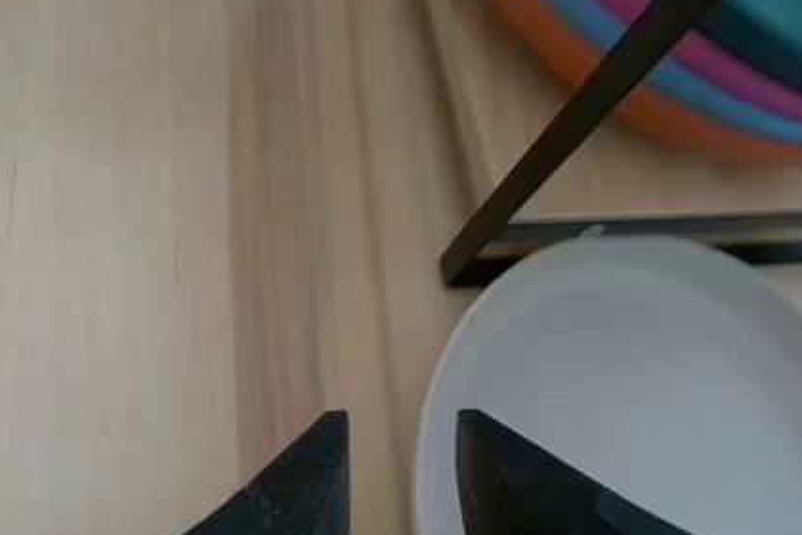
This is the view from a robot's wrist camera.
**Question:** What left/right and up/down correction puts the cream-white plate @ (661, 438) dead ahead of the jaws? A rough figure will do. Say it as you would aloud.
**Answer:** Right: four inches, then down: two inches.

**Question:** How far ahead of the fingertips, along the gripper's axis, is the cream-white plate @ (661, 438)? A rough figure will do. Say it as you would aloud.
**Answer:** Four inches.

